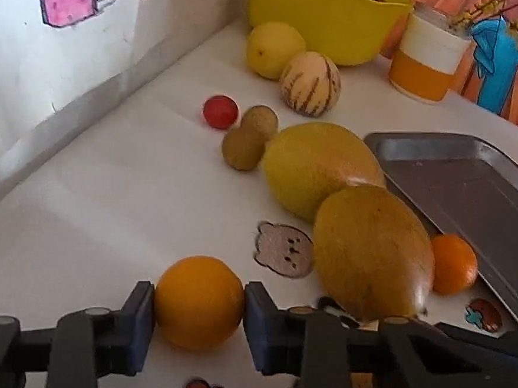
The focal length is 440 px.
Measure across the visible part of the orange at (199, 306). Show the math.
True size ≈ 3.4 cm
Endpoints: (199, 255), (199, 352)
Apparent size = 352 − 255 = 97 px
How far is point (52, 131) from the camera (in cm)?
23.3
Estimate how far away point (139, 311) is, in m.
0.120
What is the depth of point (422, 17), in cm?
43.2
